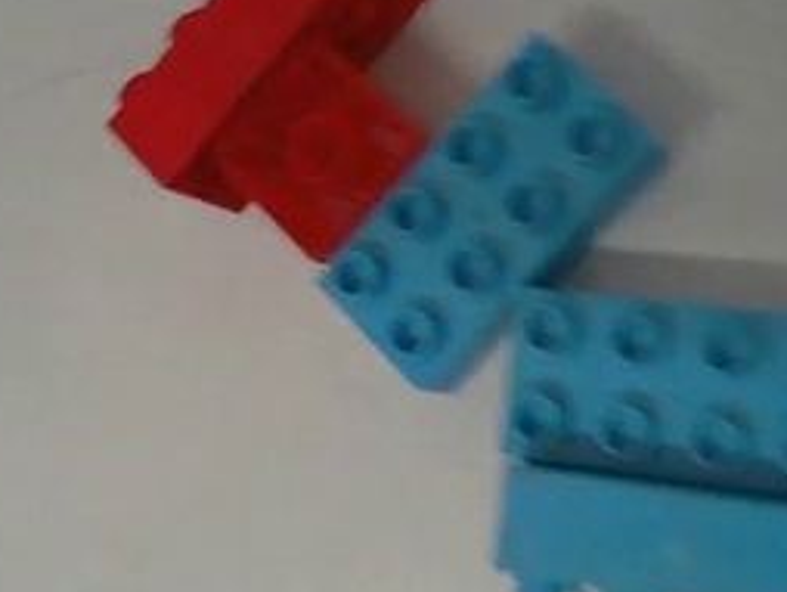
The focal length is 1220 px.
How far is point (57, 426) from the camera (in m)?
0.28
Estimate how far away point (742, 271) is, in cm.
22.8
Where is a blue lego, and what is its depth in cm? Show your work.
Location: (500, 206)
Opposite edges: (370, 340), (606, 90)
Size in pixels = √((606 - 370)² + (340 - 90)²) = 344 px
Physical size ≈ 6.3 cm
Distance from the camera = focal length × physical size / size in pixels = 1220 × 6.3 / 344 = 22.3 cm
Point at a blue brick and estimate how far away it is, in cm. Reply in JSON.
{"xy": [630, 540], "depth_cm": 20.7}
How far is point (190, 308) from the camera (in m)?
0.27
